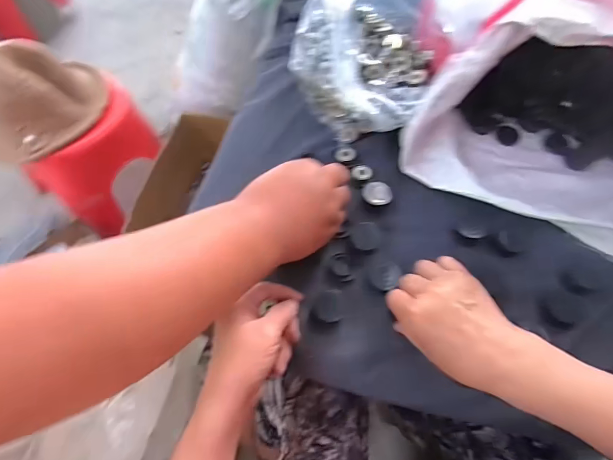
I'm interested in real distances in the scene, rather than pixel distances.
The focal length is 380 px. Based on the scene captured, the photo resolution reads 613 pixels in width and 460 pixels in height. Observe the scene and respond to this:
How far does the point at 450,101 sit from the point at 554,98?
197 mm

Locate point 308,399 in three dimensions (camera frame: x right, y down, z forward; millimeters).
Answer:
(2, 183, 417)

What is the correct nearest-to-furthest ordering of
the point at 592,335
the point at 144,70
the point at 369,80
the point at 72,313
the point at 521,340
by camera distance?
1. the point at 72,313
2. the point at 521,340
3. the point at 592,335
4. the point at 369,80
5. the point at 144,70

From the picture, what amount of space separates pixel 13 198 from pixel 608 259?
1252 mm

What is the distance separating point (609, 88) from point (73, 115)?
947 mm

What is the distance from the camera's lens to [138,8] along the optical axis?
1506mm

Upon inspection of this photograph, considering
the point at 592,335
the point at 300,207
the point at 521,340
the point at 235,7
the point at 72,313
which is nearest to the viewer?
the point at 72,313

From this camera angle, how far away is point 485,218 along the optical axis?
1.471 ft

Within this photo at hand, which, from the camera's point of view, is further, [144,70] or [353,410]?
[144,70]

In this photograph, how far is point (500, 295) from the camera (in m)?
0.44

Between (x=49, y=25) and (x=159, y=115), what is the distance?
0.69m

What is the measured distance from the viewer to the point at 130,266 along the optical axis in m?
0.26

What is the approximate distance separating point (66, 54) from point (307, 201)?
1.53 m

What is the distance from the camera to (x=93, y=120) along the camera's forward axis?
0.83m

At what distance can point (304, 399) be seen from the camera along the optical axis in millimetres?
423

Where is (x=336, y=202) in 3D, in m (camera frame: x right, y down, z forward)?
(0.030, -0.028, 0.381)

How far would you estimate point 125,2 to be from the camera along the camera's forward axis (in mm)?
1542

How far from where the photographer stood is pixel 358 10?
0.54 meters

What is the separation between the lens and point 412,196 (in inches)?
19.18

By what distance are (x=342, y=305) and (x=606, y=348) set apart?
0.878 ft

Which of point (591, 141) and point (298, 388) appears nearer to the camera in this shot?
point (298, 388)

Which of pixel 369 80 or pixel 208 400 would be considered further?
pixel 369 80

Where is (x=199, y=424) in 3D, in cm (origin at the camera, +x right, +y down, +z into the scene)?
(-8.4, 15.3, 30.2)
